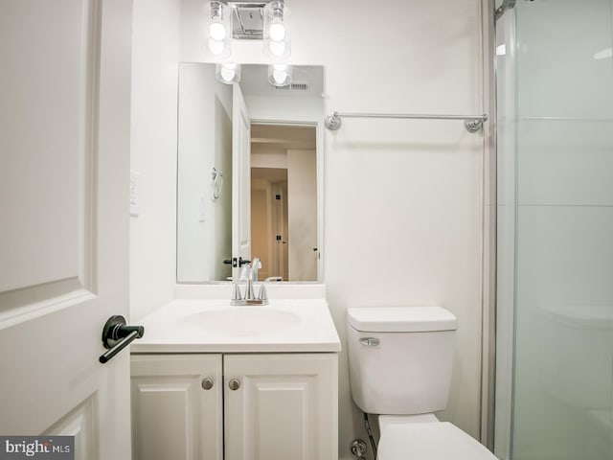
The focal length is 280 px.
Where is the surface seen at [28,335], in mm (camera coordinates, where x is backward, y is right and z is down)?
(-370, -362, 138)

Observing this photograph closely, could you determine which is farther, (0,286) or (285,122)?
(285,122)

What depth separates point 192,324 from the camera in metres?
1.05

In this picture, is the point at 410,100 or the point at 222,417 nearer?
the point at 222,417

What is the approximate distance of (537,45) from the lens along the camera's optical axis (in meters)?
1.04

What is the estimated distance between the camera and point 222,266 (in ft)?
4.19

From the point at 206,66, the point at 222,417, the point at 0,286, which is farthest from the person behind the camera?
the point at 206,66

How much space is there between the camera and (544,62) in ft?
3.33

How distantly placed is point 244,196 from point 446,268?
99 centimetres

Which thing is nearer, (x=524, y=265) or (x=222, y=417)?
(x=222, y=417)

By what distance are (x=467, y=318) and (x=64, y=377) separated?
145 cm

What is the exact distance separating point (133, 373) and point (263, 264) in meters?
0.64

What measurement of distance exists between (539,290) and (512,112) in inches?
28.1

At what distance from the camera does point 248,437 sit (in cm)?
81

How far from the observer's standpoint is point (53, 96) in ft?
1.37

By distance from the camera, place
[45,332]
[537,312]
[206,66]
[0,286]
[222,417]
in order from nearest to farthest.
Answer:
[0,286] → [45,332] → [222,417] → [537,312] → [206,66]

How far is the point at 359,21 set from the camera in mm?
1305

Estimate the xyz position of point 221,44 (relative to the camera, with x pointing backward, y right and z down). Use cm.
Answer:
(-121, -36, -79)

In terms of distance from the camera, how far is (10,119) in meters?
0.35

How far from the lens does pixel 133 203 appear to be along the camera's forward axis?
0.94 metres

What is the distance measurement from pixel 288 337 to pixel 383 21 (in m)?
1.42

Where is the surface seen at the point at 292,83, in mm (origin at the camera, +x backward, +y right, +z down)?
(-1286, -63, -662)

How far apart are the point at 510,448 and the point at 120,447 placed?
142 centimetres
